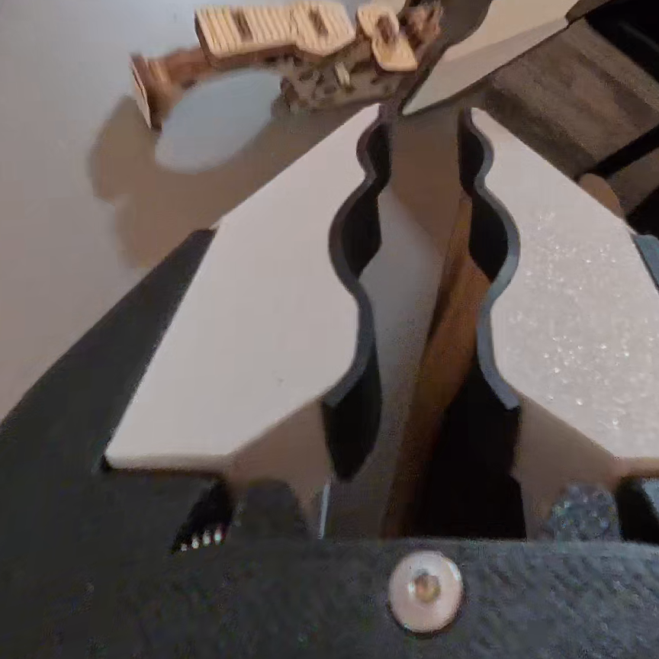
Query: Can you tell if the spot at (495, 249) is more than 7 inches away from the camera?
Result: no
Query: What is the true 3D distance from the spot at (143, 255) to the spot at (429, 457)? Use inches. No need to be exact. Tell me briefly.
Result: The distance is about 4 inches.
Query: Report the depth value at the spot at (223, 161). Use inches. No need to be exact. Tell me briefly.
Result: Around 7 inches.
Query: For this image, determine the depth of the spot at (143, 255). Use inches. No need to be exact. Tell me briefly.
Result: 6 inches.
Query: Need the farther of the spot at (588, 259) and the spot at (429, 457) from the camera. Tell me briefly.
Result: I'd go with the spot at (429, 457).
